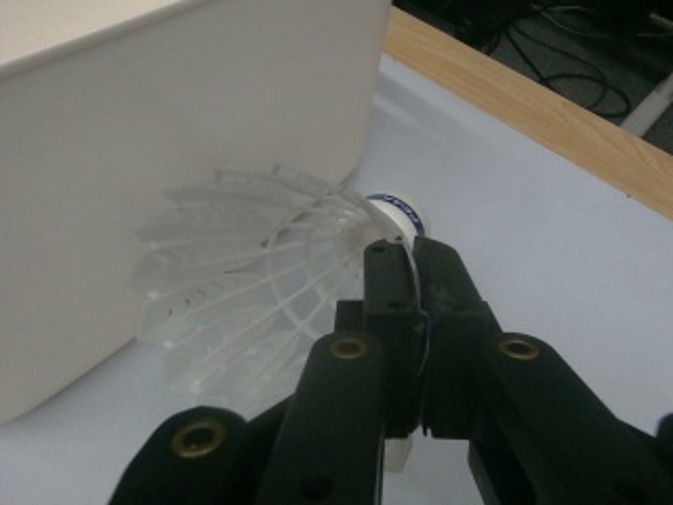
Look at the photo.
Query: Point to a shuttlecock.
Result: column 255, row 280
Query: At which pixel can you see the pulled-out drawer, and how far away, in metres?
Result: This photo doesn't show any pulled-out drawer.
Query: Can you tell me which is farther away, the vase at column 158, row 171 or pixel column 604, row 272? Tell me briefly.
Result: I can't spot any vase.
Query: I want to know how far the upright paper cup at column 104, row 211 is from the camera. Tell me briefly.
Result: I'd need a view that shows the upright paper cup, and this one doesn't.
